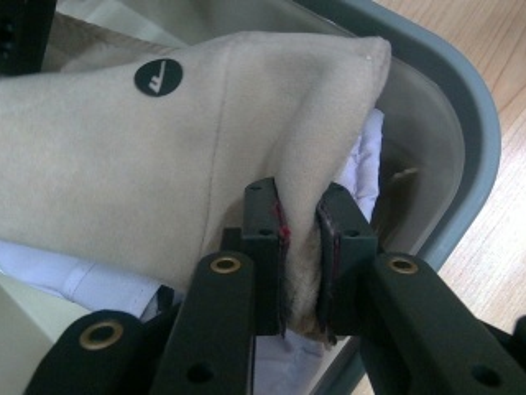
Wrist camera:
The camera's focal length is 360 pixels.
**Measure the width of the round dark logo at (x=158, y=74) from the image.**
roughly 1.2 centimetres

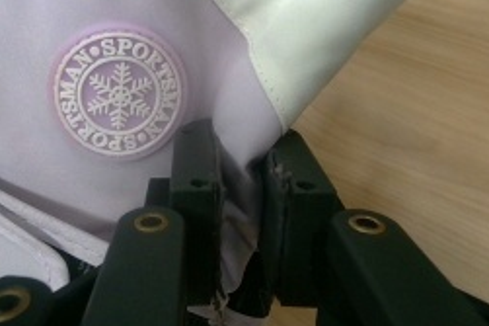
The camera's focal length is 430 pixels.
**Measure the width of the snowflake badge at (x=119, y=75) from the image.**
roughly 2.7 centimetres

